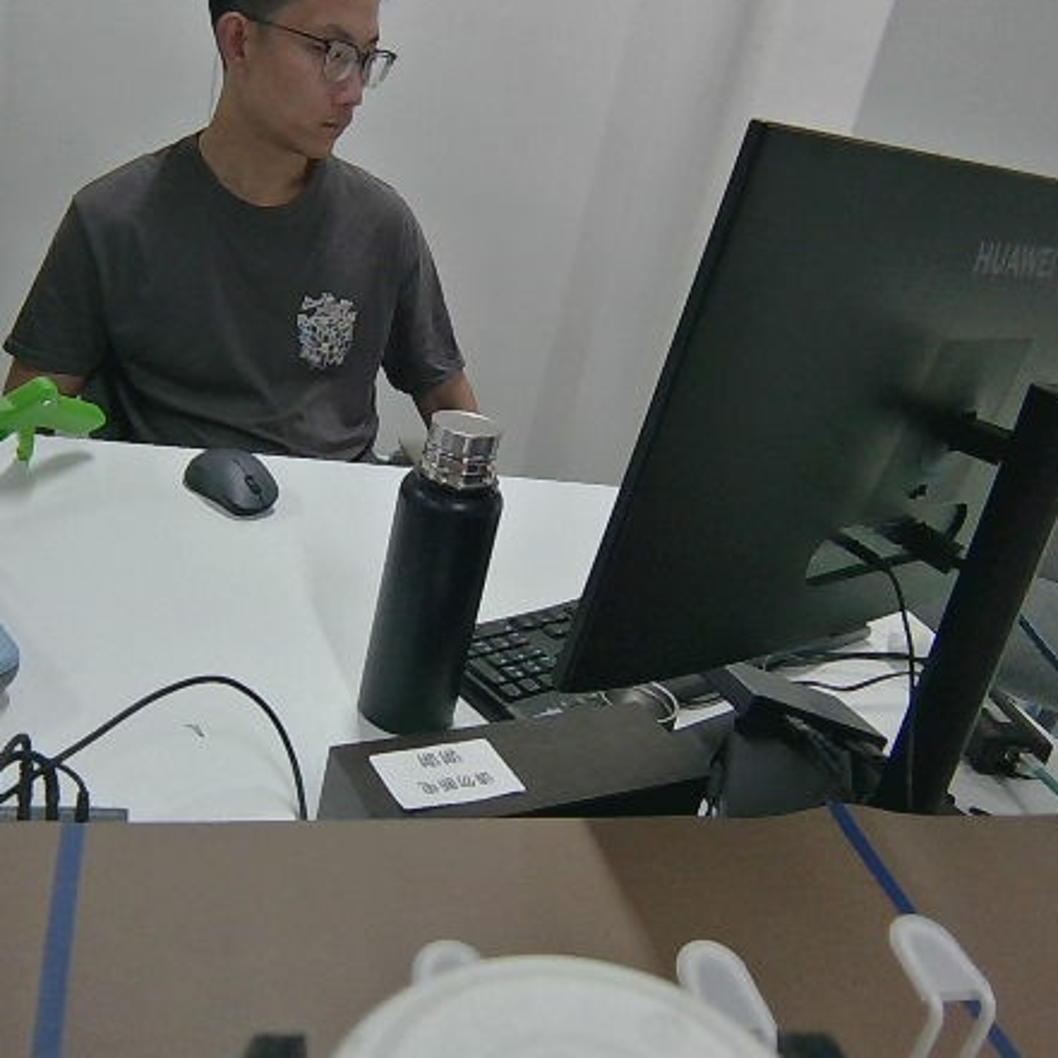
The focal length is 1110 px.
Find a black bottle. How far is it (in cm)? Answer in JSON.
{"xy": [449, 495], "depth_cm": 71.5}
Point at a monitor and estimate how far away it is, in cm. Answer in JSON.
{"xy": [886, 291], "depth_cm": 59.1}
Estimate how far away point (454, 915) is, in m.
0.489
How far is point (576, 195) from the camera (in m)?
2.449
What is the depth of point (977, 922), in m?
0.551
